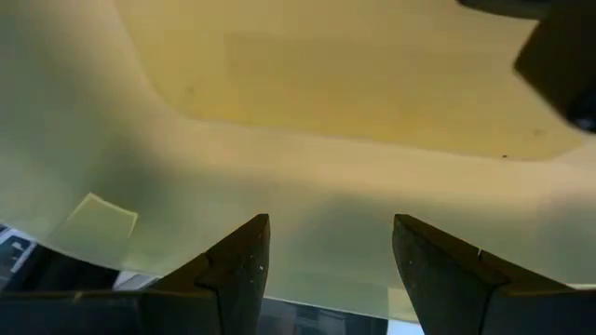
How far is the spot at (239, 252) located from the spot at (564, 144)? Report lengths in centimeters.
13.0 cm
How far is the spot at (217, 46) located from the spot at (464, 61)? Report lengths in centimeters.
8.5 cm
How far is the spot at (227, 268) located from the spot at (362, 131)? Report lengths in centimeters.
8.7 cm
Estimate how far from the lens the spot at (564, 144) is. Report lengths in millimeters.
117 mm
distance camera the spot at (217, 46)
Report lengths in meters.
0.109 m
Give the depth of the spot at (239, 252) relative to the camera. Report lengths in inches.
3.0 in
